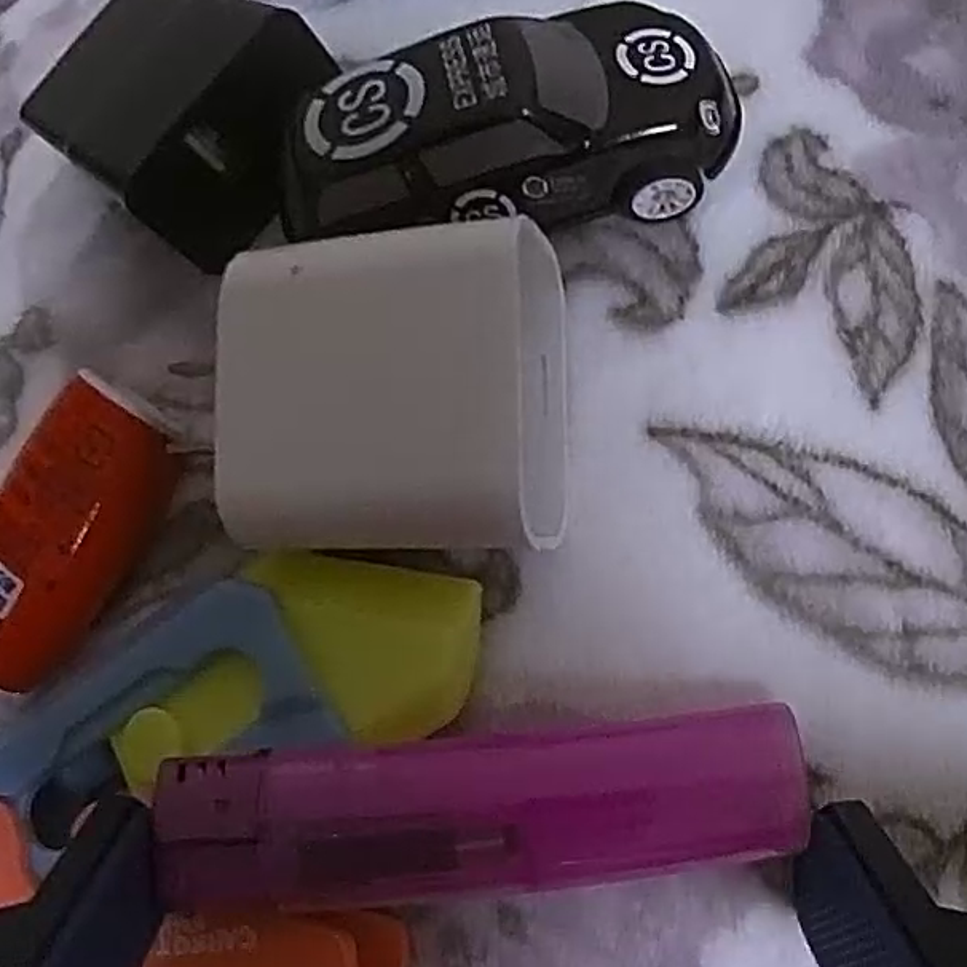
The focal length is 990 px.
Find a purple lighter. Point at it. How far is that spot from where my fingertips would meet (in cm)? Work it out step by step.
Where the fingertips would meet: pixel (478, 815), depth ≈ 12.9 cm
Purple lighter: pixel (334, 827), depth ≈ 11.1 cm
Ahead = object depth - fingertip depth = 11.1 - 12.9 = -1.8 cm
Right of the fingertips ≈ -1.7 cm
Down from the fingertips ≈ -0.4 cm
Total distance = sqrt(ahead^2 + right^2 + down^2) = sqrt((-1.8)^2 + (-1.7)^2 + (-0.4)^2) = 2.5 cm
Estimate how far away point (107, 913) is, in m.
0.09
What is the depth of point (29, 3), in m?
0.21
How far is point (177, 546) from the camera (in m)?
0.16
